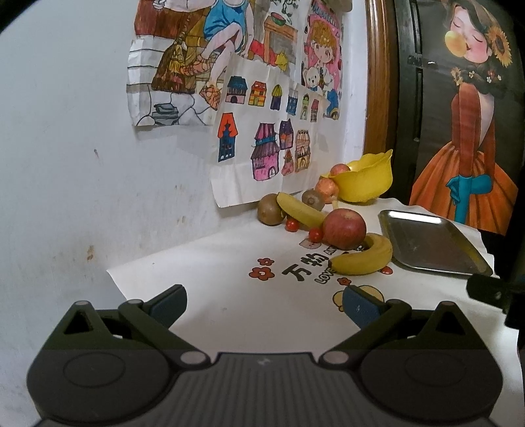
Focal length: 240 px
The banana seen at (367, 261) sits, compared with the kiwi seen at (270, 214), to the right in the photo.
The banana is the target; the vertical direction the yellow bowl seen at (369, 177) needs to travel in the image is down.
the banana is the destination; in depth from the camera, the yellow bowl seen at (369, 177) goes closer
direction to move the yellow bowl seen at (369, 177) to reach the kiwi, left or right: left
The move from the large red apple seen at (343, 226) to the kiwi seen at (270, 214) in camera left/right, up/down and forward/back is 11.1 centimetres left, 2.2 centimetres up and 7.6 centimetres forward.
